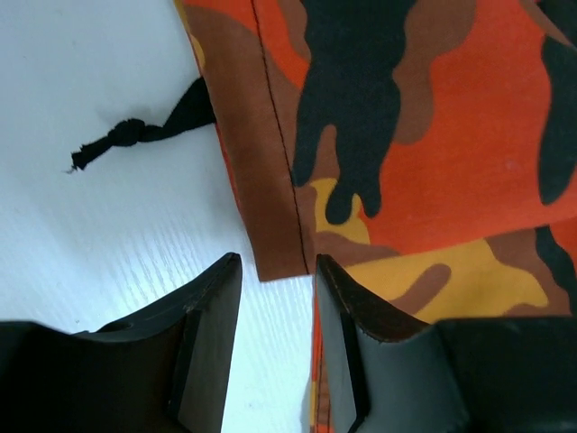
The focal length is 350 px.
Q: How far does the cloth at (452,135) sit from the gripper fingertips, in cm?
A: about 9.1 cm
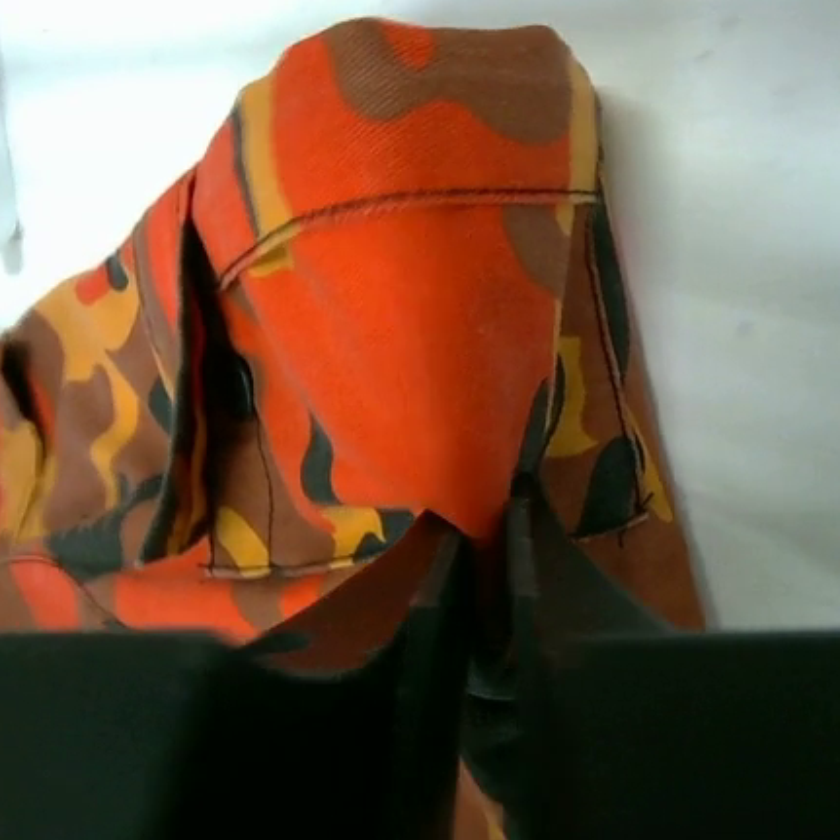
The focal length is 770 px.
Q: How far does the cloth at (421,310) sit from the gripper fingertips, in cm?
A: about 4.3 cm
